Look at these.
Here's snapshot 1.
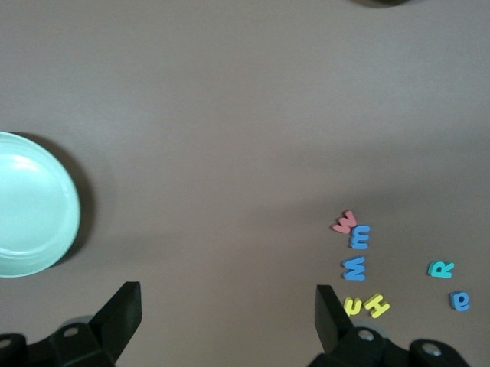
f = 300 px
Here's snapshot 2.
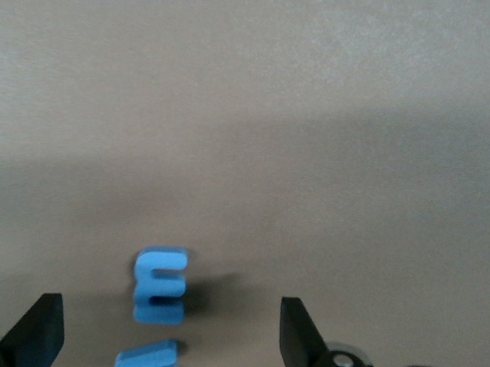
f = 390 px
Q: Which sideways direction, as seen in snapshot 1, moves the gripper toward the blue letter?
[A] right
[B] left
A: [A] right
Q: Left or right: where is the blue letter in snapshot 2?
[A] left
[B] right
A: [A] left
